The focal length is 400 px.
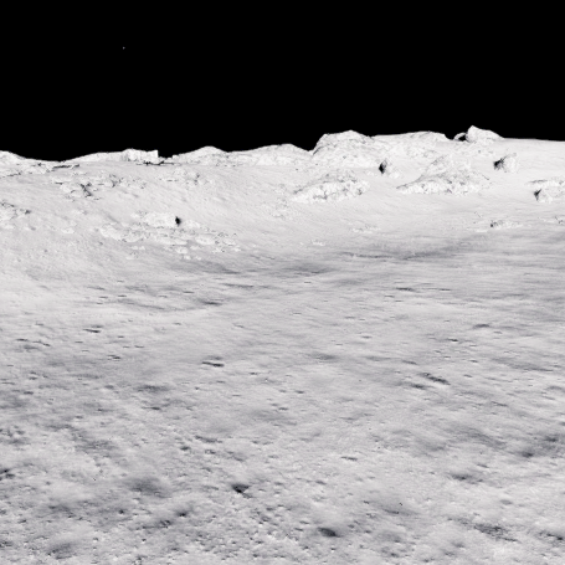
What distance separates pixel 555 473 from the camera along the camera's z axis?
33.4ft

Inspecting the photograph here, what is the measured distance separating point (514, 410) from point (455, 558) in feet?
21.3

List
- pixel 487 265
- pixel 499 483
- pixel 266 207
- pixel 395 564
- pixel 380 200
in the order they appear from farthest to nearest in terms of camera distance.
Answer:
pixel 380 200 > pixel 266 207 > pixel 487 265 > pixel 499 483 > pixel 395 564

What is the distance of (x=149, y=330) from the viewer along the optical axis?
17574mm

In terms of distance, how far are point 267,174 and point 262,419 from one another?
46.6 meters

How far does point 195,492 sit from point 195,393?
4148 millimetres

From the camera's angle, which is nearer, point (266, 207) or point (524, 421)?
point (524, 421)

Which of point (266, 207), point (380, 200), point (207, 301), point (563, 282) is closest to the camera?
point (207, 301)

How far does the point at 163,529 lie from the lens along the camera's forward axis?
7.96m

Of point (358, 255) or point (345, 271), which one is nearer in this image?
point (345, 271)

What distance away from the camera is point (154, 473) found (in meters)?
9.47

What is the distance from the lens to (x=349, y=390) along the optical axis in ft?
43.5

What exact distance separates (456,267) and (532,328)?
10800 millimetres

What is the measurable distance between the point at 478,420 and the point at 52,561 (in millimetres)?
11439

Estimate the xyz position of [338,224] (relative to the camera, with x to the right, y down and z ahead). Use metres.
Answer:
(6.00, -6.22, 42.84)

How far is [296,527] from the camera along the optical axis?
27.0 ft

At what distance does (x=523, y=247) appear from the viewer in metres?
35.6

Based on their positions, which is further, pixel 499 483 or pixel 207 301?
pixel 207 301

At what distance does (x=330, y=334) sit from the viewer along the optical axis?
17457mm

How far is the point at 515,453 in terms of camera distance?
10809 millimetres

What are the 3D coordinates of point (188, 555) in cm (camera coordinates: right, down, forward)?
(-181, 524, 746)

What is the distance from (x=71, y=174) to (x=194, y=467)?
1538 inches

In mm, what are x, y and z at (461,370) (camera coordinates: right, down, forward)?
(6733, 3330, 14877)
